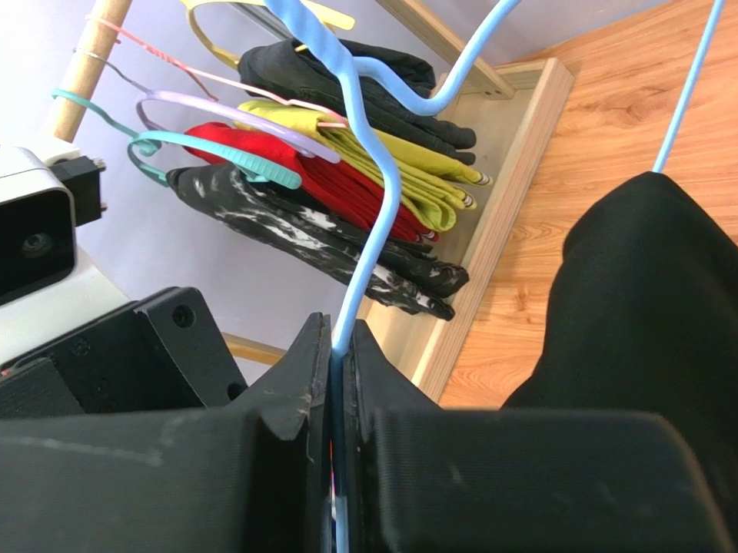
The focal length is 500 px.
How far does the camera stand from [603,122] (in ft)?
2.251

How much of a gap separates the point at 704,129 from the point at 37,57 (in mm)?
859

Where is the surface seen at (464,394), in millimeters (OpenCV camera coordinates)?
(134, 166, 706)

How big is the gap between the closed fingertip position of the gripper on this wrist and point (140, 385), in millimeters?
68

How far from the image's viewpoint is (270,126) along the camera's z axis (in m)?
0.461

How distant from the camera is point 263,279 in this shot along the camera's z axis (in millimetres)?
868

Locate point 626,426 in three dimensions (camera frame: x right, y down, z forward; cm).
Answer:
(1.8, 1.0, 3.5)

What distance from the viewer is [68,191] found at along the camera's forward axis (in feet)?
0.462

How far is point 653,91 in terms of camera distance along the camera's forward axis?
646 millimetres

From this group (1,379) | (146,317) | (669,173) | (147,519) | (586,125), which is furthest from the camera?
(586,125)

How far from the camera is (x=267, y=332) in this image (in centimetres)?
87.5

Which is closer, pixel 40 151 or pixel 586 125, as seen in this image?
pixel 40 151

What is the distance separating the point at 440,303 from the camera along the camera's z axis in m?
0.677

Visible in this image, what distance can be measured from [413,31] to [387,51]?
0.132 m

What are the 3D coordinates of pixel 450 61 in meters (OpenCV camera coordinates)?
(0.124, -0.327, 0.758)

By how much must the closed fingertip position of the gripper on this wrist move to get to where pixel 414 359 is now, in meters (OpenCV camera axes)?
(0.079, 0.112, 0.627)

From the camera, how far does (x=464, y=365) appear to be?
0.722 metres

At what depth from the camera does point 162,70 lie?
2.188 ft

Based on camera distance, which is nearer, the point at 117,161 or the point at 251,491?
the point at 251,491

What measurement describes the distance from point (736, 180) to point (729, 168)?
1.7 cm

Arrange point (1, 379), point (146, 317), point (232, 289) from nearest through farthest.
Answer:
1. point (1, 379)
2. point (146, 317)
3. point (232, 289)

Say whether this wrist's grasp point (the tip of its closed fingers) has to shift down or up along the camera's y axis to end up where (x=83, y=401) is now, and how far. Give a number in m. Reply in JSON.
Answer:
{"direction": "down", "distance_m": 0.021}

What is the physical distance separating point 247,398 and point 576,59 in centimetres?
82.2

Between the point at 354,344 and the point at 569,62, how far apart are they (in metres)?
0.792

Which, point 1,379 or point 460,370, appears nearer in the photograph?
point 1,379

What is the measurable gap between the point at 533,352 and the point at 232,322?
1.597 feet

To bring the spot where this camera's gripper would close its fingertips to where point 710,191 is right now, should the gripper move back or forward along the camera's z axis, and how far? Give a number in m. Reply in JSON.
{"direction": "forward", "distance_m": 0.408}
